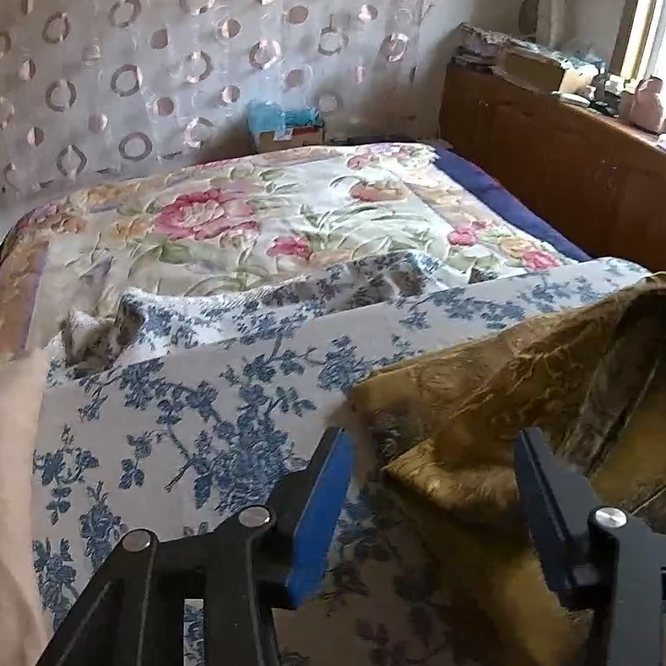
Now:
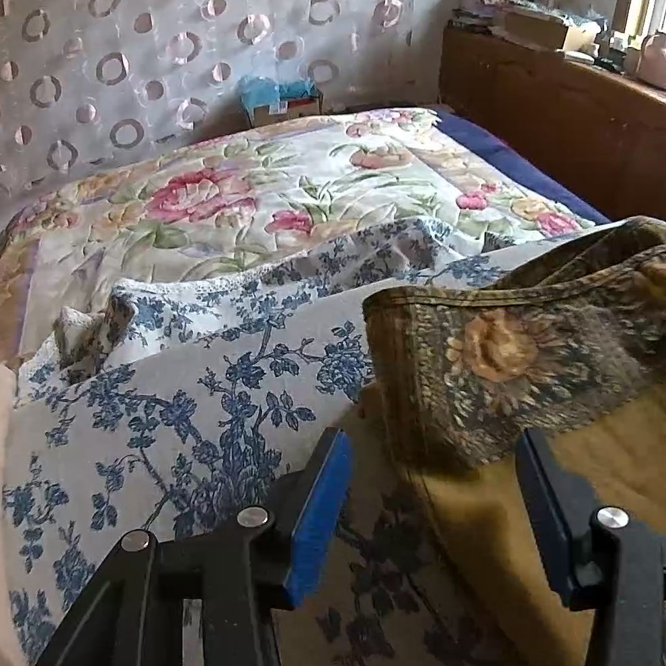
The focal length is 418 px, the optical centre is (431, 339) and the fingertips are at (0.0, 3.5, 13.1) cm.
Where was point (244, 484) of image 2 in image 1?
[256, 455]
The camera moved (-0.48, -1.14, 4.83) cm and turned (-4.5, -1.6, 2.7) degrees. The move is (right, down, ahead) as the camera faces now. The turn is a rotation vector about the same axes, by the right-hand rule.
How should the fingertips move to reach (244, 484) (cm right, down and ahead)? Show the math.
Match in image 1: (256, 455)
Lens distortion: noticeable, but triangulation still works here
Without the rotation = (256, 455) rotated by (4.5, 1.6, -2.7) degrees = (277, 427)
Disparity in y = 427 - 484 = -57 px
Pixels from centre = 427 - 339 = 88 px
Depth = (focal length * move down - pixels from centre * move ahead) / disparity = (418 * (-1.14) - 88 * 4.83) / (-57) = (-476.52 - 425.04) / (-57) = -901.56 / (-57) = 15.8 cm
Right of the camera ~ -8.0 cm
Down from the camera ~ 6.2 cm
Offset = (right, down, depth) - fingertips = (-8.0, 6.2, 15.8) - (0.0, 3.5, 13.1) = (-8.0, 2.7, 2.7) cm
Is that point where the fingertips would close? no
